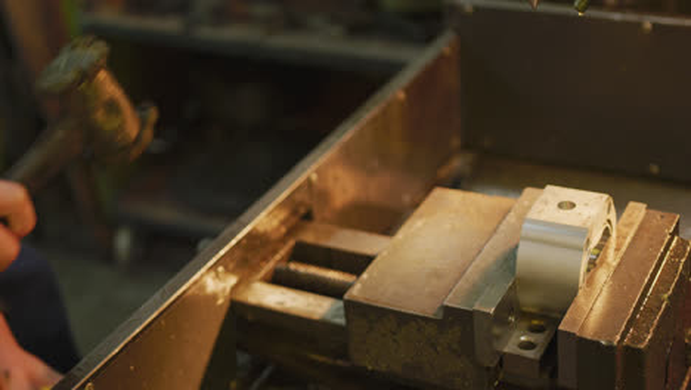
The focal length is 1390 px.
the depth at the cylindrical metal part seen at column 313, row 278? Answer: 1.26 meters
Could you tell me the width of the cylindrical metal part seen at column 313, row 278? Answer: 0.02 meters
will need to grip the hammer, how wide is it Answer: 0.11 meters
